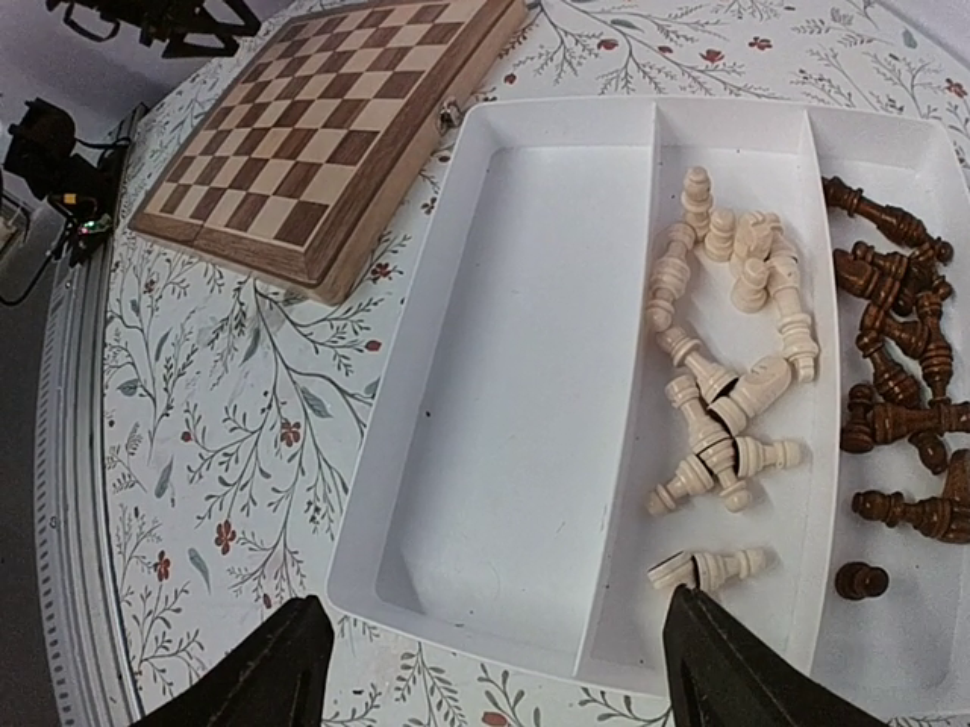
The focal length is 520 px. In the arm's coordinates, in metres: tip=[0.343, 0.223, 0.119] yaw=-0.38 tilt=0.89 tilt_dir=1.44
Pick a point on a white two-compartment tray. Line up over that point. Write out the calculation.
White two-compartment tray: pixel (500, 541)
Going straight down, the gripper lands at: (575, 596)
Offset right in the image: about -0.032 m
Offset up in the image: about 0.025 m
Image right, in the arm's axes = (cos(yaw), sin(yaw)) = (cos(-0.38), sin(-0.38)) = (0.929, -0.371)
Image up, in the arm's axes = (-sin(yaw), cos(yaw)) = (0.371, 0.929)
Move = offset right * image right + offset up * image up = -0.032 * (0.929, -0.371) + 0.025 * (0.371, 0.929) = (-0.020, 0.035) m
New position = tip + move = (0.343, 0.223) + (-0.020, 0.035) = (0.323, 0.258) m
Length of the move = sqrt((-0.020)^2 + 0.035^2) = 0.040 m
Lined up already (within 0.02 m)? 0.040 >= 0.02, so no
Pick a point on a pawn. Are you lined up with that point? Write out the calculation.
Pawn: pixel (719, 241)
Going straight down, the gripper lands at: (575, 596)
Offset right in the image: about 0.082 m
Offset up in the image: about 0.148 m
Image right, in the arm's axes = (cos(yaw), sin(yaw)) = (cos(-0.38), sin(-0.38)) = (0.929, -0.371)
Image up, in the arm's axes = (-sin(yaw), cos(yaw)) = (0.371, 0.929)
Move = offset right * image right + offset up * image up = 0.082 * (0.929, -0.371) + 0.148 * (0.371, 0.929) = (0.131, 0.107) m
New position = tip + move = (0.343, 0.223) + (0.131, 0.107) = (0.474, 0.330) m
Length of the move = sqrt(0.131^2 + 0.107^2) = 0.169 m
Lined up (within 0.02 m)? 0.169 >= 0.02, so no
